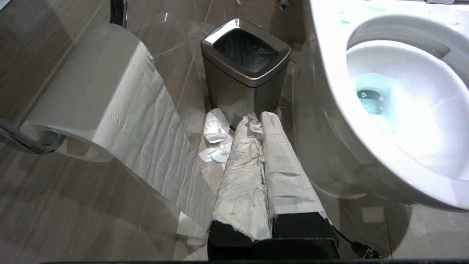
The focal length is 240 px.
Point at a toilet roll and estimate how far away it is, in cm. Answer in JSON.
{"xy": [104, 105], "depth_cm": 16.4}
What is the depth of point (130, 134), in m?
0.192
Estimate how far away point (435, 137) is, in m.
0.514
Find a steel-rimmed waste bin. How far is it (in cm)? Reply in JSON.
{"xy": [244, 53], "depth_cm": 76.3}
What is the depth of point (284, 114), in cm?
94.6
